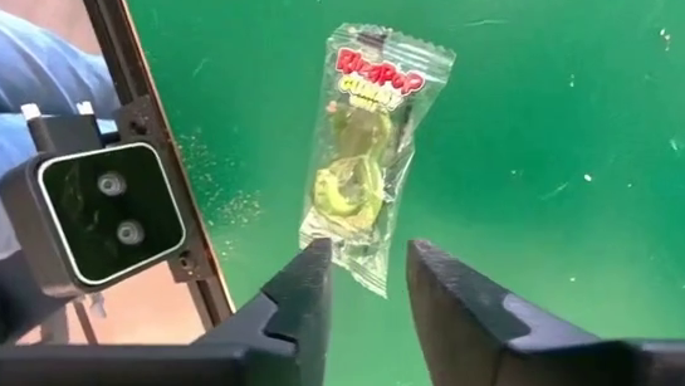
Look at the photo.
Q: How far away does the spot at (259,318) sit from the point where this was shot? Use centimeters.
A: About 7 centimeters from the camera.
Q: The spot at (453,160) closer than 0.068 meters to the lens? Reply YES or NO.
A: NO
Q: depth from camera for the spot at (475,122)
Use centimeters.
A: It's about 11 centimeters away.
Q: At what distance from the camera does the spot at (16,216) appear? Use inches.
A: The spot at (16,216) sits about 5 inches away.
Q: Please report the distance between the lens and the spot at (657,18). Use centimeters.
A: 9 centimeters, roughly.
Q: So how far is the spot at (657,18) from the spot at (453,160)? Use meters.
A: Somewhere around 0.06 meters.
